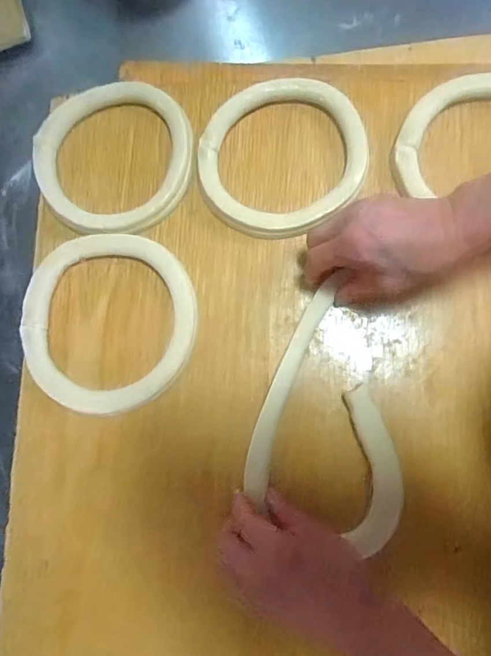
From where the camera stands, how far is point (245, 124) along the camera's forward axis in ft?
1.500

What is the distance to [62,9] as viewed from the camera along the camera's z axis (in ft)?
1.667

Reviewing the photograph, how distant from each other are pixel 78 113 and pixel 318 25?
0.902 feet

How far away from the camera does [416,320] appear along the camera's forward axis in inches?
16.28

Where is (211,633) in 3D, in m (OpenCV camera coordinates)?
(-0.028, 0.256, 0.380)

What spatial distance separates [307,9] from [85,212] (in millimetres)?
330

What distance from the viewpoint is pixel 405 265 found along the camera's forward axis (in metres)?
0.336

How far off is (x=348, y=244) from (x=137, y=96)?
0.924 feet

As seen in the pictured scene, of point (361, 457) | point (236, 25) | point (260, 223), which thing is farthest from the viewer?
point (236, 25)

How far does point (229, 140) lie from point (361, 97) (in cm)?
13.9

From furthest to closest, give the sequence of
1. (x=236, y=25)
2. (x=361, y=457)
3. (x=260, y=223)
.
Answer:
1. (x=236, y=25)
2. (x=260, y=223)
3. (x=361, y=457)

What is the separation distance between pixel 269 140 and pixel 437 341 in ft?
0.830

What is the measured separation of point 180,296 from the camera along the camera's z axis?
0.434m

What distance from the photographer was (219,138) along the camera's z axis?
443 mm

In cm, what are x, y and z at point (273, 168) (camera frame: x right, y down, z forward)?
(2.8, -15.6, 44.4)

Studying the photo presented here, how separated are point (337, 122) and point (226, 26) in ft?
0.632

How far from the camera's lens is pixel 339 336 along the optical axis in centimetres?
41.3

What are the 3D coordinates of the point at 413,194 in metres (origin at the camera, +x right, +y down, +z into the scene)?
(0.159, -0.127, 0.428)

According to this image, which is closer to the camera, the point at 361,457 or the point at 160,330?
the point at 361,457

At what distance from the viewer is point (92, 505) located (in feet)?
1.324

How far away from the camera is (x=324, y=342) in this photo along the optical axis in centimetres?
41.0

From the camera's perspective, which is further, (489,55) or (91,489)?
(489,55)
